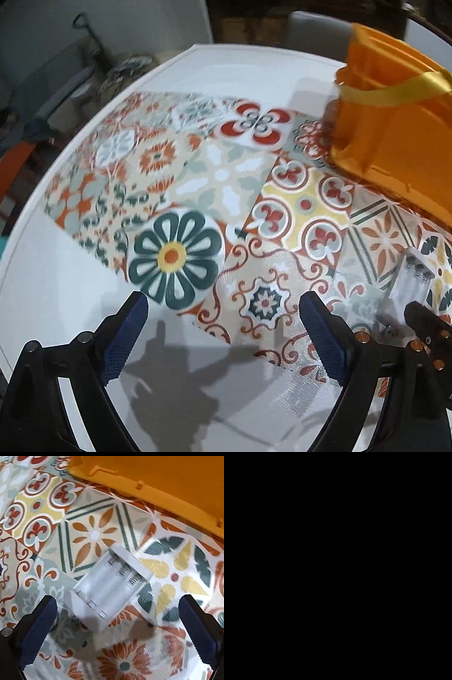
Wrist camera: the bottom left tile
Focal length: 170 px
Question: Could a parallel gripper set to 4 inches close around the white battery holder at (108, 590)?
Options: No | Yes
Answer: Yes

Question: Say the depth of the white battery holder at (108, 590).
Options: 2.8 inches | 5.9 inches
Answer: 5.9 inches

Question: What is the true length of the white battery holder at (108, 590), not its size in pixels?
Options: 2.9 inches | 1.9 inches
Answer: 2.9 inches

